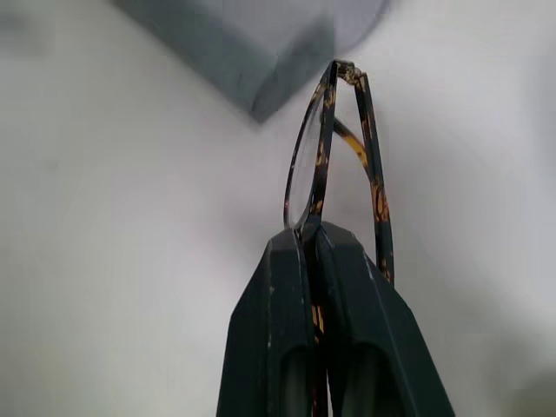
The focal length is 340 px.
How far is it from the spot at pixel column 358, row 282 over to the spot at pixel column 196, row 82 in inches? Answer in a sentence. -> The 3D distance between the spot at pixel column 358, row 282 and the spot at pixel column 196, row 82 comes to 5.9 inches.
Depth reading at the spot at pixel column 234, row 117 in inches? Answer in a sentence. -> The camera sees the spot at pixel column 234, row 117 at a depth of 6.6 inches.
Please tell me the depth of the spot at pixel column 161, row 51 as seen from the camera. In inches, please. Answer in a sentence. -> Relative to the camera, the spot at pixel column 161, row 51 sits at a depth of 7.4 inches.
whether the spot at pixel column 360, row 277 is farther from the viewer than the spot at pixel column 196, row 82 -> no
